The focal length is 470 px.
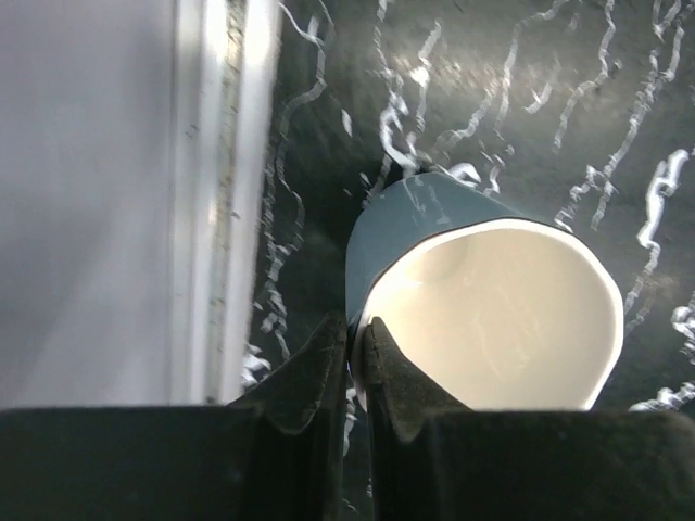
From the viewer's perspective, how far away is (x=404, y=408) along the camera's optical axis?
0.249 ft

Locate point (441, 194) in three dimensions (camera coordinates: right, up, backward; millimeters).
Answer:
(37, 26, -186)

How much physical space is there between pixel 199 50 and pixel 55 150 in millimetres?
96

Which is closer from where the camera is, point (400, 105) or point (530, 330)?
point (530, 330)

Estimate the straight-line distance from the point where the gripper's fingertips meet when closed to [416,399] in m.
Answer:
0.07

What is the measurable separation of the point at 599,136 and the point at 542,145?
1.16 inches

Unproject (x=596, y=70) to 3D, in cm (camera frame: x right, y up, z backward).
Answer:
(11.8, 9.0, -21.7)

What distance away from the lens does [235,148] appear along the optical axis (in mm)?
227

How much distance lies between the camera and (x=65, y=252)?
15.7cm

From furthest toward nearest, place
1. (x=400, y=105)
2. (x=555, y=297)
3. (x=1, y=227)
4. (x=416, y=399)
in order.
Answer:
(x=400, y=105) > (x=555, y=297) > (x=1, y=227) > (x=416, y=399)

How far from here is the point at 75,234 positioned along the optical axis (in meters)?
0.16

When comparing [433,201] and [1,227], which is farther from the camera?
[433,201]

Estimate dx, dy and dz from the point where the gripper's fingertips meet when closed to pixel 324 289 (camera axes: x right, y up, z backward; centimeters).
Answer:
(-1.5, 0.4, -10.1)

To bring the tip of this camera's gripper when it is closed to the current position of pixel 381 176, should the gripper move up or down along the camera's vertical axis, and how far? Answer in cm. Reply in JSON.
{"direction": "up", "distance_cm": 6.0}

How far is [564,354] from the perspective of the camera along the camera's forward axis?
153 millimetres

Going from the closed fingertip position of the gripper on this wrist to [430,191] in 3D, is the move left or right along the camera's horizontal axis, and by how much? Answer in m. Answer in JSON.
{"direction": "right", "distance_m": 0.032}

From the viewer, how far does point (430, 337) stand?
19.8 cm

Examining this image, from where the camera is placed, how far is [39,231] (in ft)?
0.46

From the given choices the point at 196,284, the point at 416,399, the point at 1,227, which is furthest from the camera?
the point at 196,284

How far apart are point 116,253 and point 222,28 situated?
10.7cm

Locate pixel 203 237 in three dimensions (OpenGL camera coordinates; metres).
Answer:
(-0.074, 0.012, -0.246)

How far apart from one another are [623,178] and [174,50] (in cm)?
22.7

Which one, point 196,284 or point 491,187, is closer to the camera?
point 491,187

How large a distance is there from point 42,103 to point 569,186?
0.22 m

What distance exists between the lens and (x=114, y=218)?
0.613ft

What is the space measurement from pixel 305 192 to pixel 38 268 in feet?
0.39

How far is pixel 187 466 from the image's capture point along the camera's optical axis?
3.1 cm
